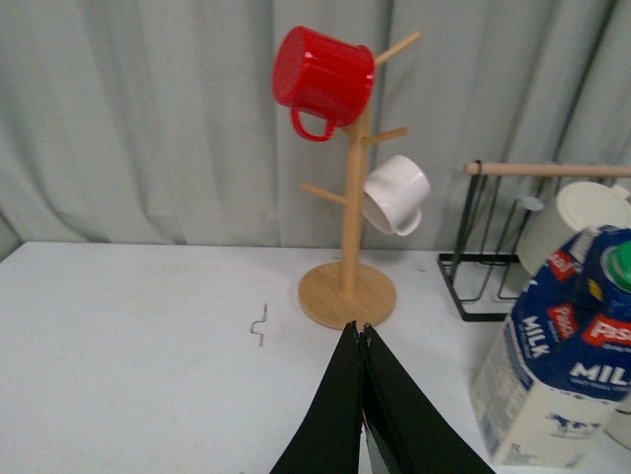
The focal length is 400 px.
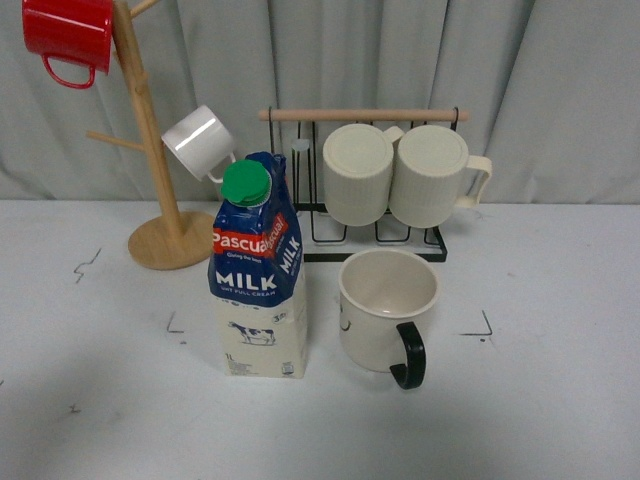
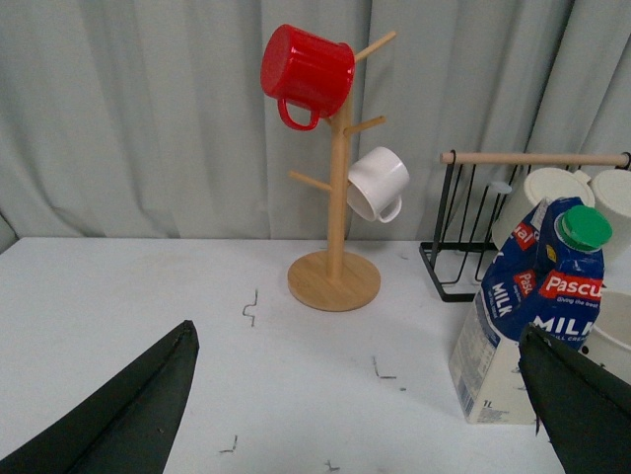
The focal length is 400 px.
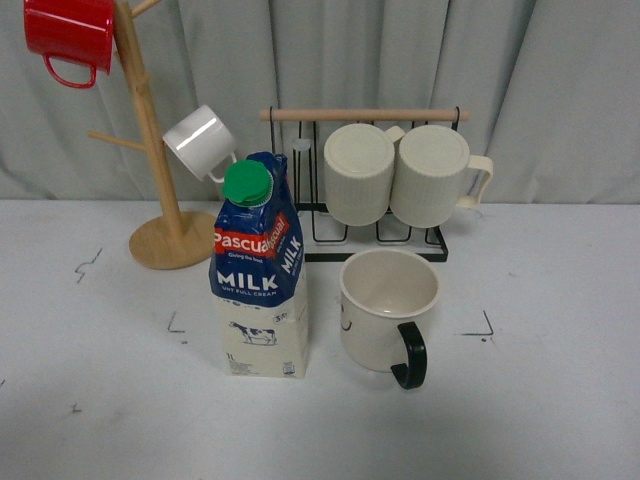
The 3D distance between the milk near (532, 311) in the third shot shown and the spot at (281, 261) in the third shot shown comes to 37.3 cm.
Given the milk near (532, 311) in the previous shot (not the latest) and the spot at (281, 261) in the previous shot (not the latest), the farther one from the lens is the spot at (281, 261) in the previous shot (not the latest).
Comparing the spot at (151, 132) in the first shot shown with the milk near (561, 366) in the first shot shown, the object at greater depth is the spot at (151, 132) in the first shot shown.
